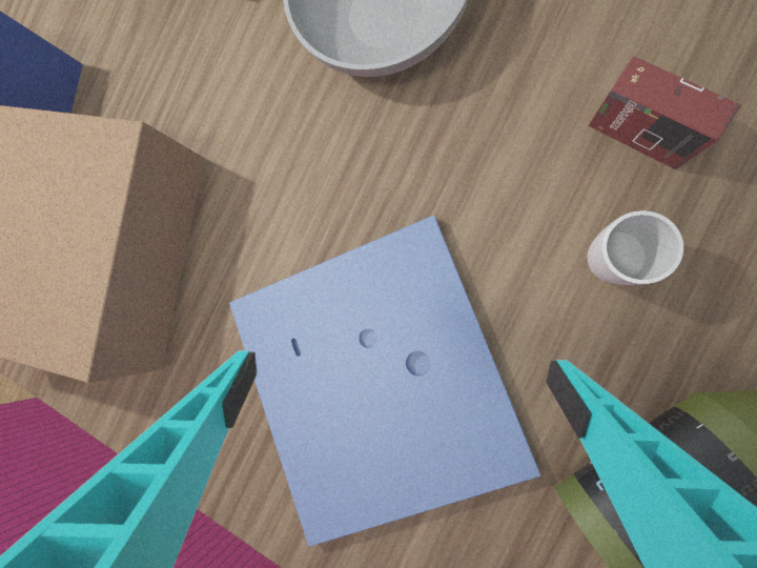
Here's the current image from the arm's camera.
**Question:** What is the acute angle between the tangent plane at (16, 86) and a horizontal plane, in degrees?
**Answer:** 90

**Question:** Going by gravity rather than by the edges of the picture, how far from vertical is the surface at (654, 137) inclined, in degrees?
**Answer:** 0

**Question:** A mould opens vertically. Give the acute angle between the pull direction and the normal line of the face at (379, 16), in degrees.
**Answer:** 0

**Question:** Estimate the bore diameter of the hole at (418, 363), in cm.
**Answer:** 1.9

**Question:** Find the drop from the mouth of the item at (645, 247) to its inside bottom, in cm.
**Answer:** 4.3

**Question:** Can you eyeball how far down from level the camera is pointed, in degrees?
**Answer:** 77

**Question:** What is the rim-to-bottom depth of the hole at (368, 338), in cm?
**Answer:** 0.5

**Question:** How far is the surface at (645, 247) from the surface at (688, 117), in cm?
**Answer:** 8.6

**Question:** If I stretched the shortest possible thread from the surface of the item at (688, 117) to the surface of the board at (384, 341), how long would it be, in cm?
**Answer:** 13.1

